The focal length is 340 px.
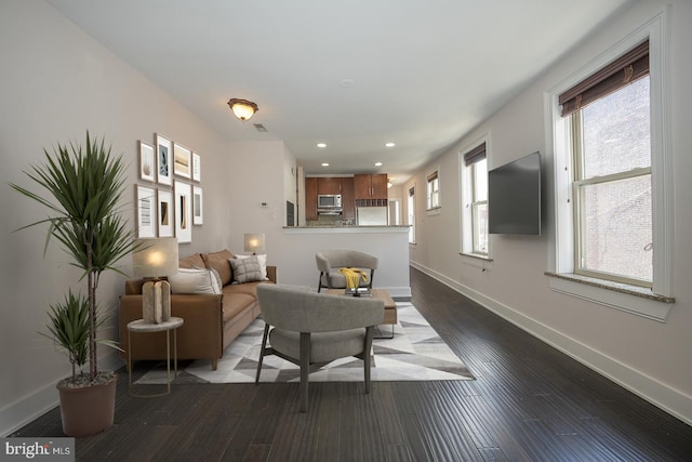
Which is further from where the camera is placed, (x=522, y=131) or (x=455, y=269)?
(x=455, y=269)

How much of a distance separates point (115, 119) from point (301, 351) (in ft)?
8.30

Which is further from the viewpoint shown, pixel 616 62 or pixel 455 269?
pixel 455 269

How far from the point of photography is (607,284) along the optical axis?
106 inches

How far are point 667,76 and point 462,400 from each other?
7.98ft

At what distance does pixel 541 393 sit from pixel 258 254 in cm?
375

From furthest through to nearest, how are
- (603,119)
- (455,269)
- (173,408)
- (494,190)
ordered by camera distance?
1. (455,269)
2. (494,190)
3. (603,119)
4. (173,408)

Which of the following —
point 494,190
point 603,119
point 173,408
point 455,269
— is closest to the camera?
point 173,408

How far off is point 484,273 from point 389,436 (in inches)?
142

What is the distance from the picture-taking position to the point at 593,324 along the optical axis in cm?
281

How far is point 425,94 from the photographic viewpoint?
12.7ft

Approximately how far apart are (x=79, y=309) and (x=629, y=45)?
4075mm

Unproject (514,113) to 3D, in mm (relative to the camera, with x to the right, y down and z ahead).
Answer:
(2012, -1411, 4102)

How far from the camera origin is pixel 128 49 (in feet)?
9.34

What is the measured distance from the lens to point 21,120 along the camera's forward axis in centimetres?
209

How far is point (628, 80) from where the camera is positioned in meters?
2.50

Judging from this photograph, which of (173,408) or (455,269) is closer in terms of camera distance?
(173,408)

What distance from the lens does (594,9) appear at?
7.95 feet

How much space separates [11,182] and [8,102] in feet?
1.54

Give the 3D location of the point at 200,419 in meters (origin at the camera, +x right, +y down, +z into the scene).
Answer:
(-0.89, 1.15, 2.10)

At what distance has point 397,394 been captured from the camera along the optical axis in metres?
2.40

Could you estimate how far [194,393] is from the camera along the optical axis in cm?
244

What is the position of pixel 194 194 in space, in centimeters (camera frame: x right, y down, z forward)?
(-193, -47, 436)
